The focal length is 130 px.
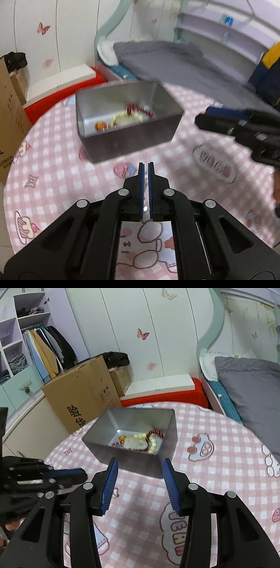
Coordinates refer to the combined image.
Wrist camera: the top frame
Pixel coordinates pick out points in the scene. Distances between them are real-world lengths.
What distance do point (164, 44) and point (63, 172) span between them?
1.404 metres

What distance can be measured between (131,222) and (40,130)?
0.233 metres

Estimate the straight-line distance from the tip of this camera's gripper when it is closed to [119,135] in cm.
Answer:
5.1

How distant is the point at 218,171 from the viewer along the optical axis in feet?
0.637

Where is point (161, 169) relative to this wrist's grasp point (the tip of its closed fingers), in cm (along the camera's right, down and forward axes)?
(2.6, 1.7, 6.0)

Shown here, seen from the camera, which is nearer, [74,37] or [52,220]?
[52,220]

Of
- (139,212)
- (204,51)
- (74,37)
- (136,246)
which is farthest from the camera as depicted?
(204,51)

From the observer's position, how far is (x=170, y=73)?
83.0cm

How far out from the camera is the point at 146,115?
0.254 meters

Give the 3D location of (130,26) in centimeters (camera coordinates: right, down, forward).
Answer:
(-12.2, -119.7, 103.3)

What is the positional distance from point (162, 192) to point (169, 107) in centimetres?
15.9

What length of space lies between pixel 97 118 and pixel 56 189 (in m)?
0.145

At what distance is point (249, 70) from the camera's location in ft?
2.993

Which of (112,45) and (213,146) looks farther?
(112,45)

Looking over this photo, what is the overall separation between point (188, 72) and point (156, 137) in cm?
90.3

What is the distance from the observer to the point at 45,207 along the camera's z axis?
0.134 meters

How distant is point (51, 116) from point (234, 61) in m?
1.678

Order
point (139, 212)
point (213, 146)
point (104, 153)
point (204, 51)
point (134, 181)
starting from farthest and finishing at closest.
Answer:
point (204, 51) → point (213, 146) → point (104, 153) → point (134, 181) → point (139, 212)

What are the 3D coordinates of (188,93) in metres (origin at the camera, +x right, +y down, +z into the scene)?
(0.132, -0.128, 0.332)

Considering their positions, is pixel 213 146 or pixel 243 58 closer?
pixel 213 146

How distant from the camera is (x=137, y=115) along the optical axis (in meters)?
0.243

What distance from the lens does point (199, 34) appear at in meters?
1.123

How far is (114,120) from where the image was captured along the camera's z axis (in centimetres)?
22.9

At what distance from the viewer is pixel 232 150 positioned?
8.83 inches

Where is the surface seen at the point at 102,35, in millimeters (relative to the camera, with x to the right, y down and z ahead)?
(-375, -1000, 952)

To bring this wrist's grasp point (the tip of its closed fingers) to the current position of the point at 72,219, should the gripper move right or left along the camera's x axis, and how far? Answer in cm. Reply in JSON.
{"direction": "left", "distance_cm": 4.3}

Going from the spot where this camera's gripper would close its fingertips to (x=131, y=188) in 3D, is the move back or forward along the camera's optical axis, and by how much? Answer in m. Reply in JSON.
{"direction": "back", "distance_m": 0.043}
